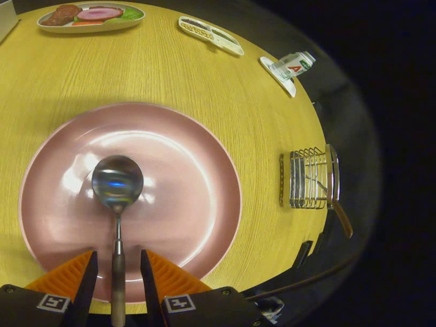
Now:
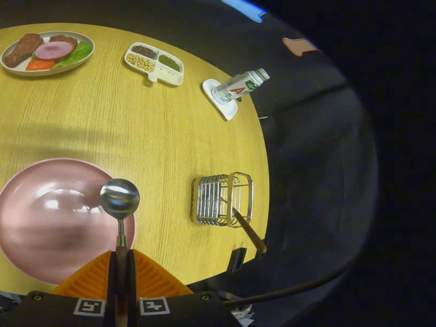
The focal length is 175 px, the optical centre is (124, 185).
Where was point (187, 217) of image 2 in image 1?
[277, 199]
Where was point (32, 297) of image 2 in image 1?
on the gripper
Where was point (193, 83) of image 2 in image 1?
[251, 57]
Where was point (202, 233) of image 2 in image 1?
[286, 221]
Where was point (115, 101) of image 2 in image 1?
[186, 59]
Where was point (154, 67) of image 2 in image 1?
[212, 36]
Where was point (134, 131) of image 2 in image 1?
[215, 91]
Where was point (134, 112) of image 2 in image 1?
[209, 71]
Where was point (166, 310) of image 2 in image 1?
on the gripper
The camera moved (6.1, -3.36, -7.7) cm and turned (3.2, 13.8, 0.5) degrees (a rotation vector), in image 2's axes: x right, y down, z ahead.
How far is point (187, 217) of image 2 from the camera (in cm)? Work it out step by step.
In image 1: (277, 199)
Lens distortion: too large to triangulate
Depth by eye ≈ 31.9 cm
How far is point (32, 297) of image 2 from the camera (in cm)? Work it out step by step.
In image 1: it moves with the camera, so can't triangulate
Depth by eye ≈ 6.0 cm
